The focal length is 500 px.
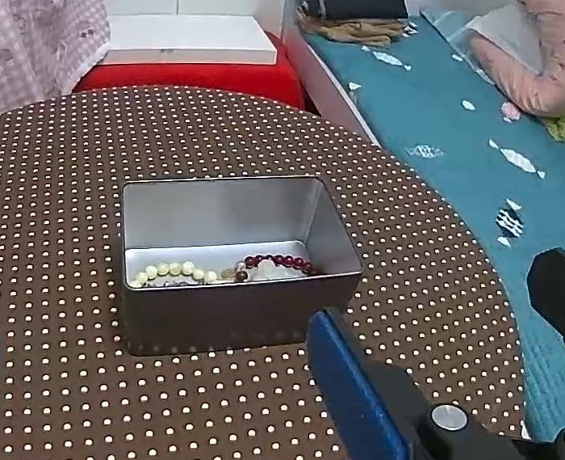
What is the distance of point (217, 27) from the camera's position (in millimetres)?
1547

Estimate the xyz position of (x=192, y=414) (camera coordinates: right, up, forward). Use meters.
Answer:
(-0.050, -0.113, 0.287)

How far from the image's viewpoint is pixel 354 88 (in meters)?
1.295

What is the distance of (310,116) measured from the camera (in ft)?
1.852

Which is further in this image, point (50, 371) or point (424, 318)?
point (424, 318)

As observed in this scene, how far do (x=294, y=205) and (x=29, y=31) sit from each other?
0.814m

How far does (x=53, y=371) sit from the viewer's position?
284 mm

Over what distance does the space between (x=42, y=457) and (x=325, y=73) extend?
1.320 m

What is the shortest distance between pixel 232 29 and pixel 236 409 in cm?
147.2

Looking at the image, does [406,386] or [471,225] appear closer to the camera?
[406,386]

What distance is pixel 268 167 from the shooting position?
1.571 feet

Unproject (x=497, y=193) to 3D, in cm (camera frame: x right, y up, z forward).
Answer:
(49.0, 7.0, 105.0)

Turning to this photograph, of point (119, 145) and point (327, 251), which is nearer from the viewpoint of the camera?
point (327, 251)

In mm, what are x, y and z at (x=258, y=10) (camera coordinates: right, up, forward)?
(-58, 779, 1669)

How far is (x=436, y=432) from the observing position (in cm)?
7.9

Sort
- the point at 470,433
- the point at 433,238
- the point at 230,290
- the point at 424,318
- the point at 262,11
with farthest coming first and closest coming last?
the point at 262,11, the point at 433,238, the point at 424,318, the point at 230,290, the point at 470,433

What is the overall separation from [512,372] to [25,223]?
40.8 cm

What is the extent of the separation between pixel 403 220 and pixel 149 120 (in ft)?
0.912

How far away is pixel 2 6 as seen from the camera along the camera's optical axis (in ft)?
2.381

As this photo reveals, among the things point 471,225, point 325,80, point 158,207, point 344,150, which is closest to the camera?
point 158,207

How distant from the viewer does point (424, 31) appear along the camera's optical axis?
1.718m

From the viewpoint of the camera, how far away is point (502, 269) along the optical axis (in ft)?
2.855

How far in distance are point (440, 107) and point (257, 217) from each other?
3.530 feet
